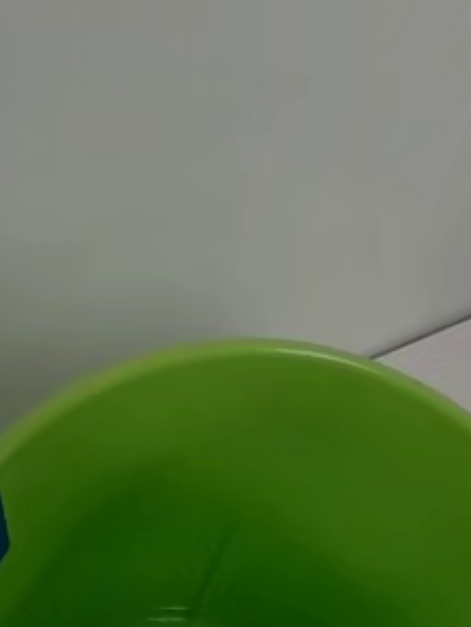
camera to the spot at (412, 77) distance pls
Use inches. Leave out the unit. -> 12.0
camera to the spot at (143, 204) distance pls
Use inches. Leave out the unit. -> 11.5
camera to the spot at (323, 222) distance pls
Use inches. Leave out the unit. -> 14.2
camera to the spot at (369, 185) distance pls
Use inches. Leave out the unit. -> 13.9
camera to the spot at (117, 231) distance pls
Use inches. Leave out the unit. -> 11.7
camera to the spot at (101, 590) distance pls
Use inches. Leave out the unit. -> 11.8
